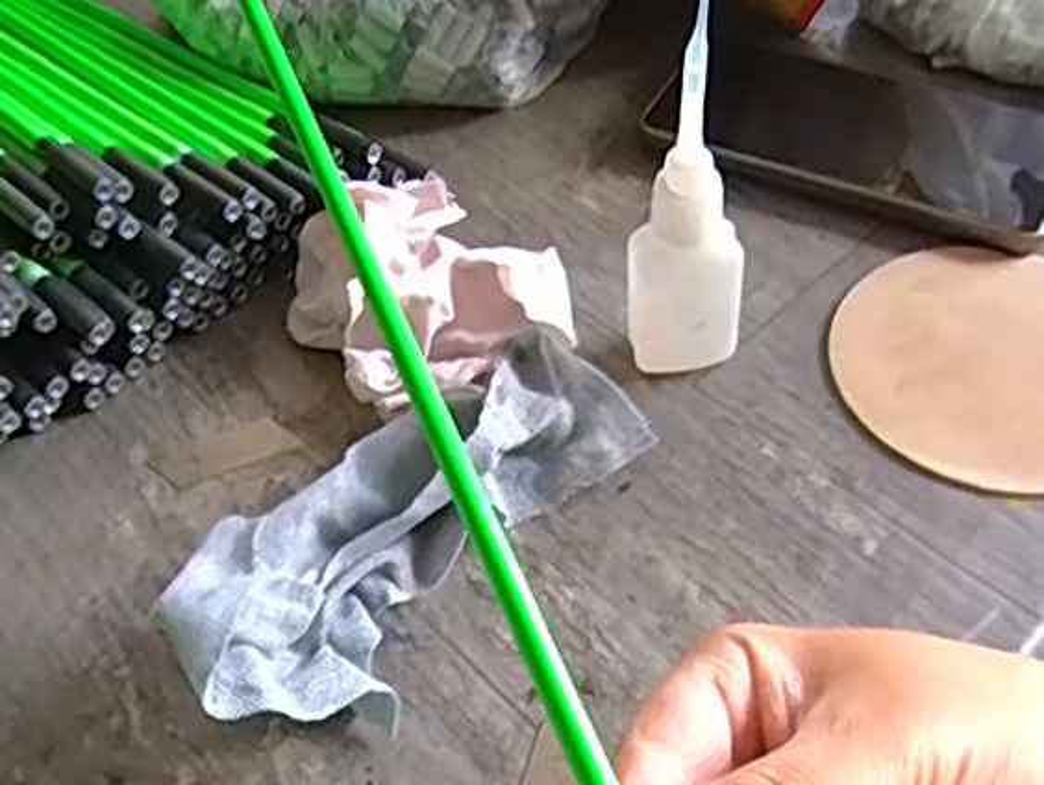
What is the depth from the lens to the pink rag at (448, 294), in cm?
39.0
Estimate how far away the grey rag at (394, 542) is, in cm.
32.0
